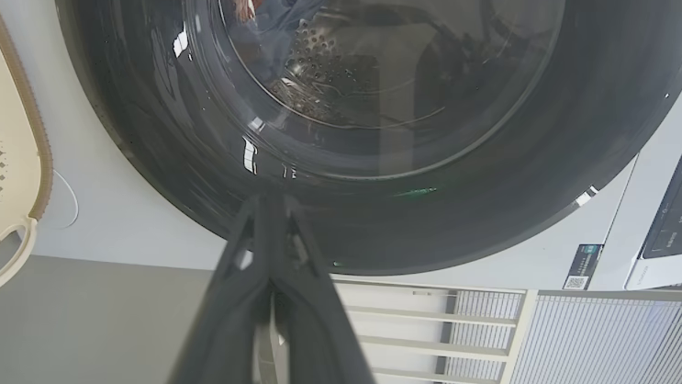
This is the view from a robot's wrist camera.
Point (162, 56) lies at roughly 32.9 cm from the camera.
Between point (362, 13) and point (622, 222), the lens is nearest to point (362, 13).
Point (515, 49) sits 33.2 cm from the camera.
